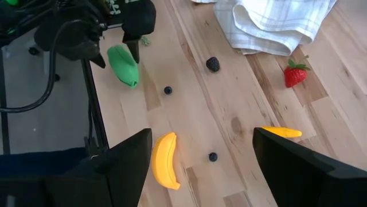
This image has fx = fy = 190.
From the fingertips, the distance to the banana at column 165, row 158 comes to 223 millimetres.
